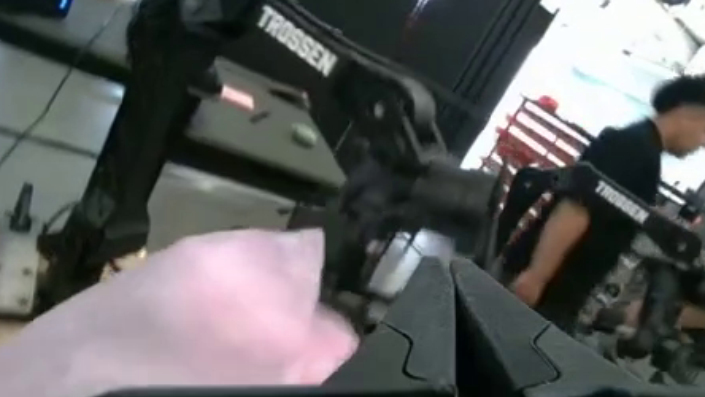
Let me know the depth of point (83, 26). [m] About 0.890 m from the camera.
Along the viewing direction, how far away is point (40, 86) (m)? 2.758 m or so.
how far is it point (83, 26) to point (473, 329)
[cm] Around 98.3 cm.
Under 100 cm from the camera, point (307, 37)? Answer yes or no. Yes.
